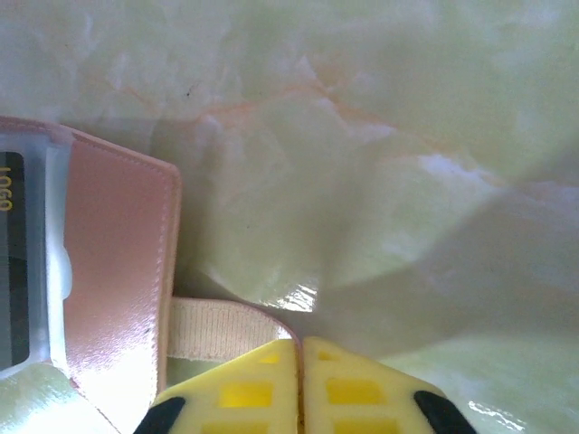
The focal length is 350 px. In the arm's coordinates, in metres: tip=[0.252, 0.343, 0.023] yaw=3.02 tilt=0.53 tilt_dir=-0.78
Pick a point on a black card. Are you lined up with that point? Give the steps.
Black card: pixel (14, 262)
Spot straight below the gripper: (312, 339)
Gap right in the image ~ -0.101 m
Gap up in the image ~ 0.020 m
Image right, in the arm's axes = (cos(yaw), sin(yaw)) = (cos(3.02), sin(3.02)) = (-0.993, 0.121)
Image up, in the arm's axes = (-sin(yaw), cos(yaw)) = (-0.121, -0.993)
Move = gap right * image right + gap up * image up = -0.101 * (-0.993, 0.121) + 0.020 * (-0.121, -0.993) = (0.098, -0.032) m
Target = tip + move = (0.252, 0.343) + (0.098, -0.032) = (0.350, 0.311) m
Distance to move = sqrt(0.098**2 + (-0.032)**2) = 0.103 m
Lined up (within 0.02 m)? 0.103 >= 0.02, so no
